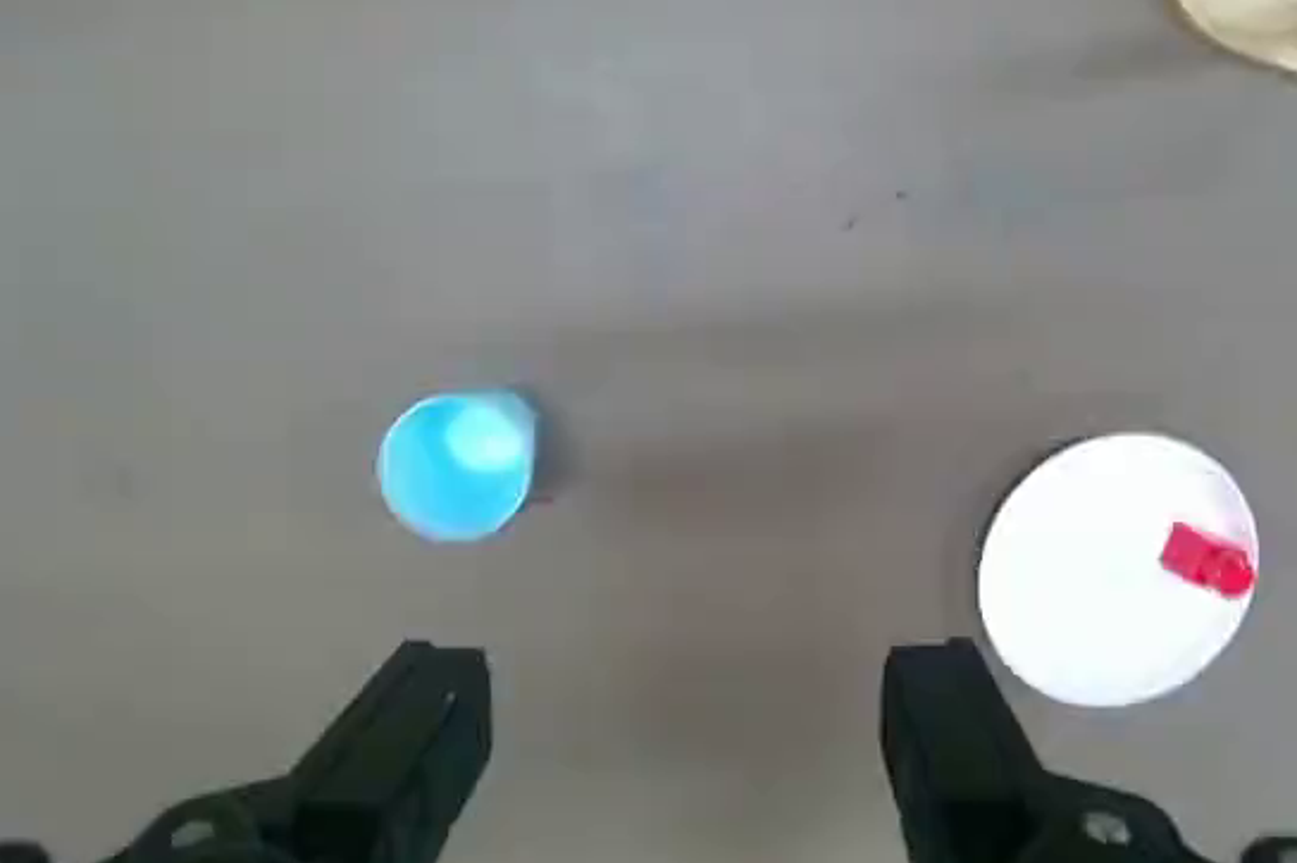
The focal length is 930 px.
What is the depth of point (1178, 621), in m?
0.597
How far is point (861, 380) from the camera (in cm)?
56.2
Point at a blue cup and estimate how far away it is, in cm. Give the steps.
Pixel: (461, 454)
Edges: (377, 464), (532, 464)
Size in pixels = 532 − 377 = 155 px
Physical size ≈ 8.0 cm
Depth = focal length × physical size / size in pixels = 930 × 8.0 / 155 = 48.0 cm
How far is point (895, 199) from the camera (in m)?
0.543
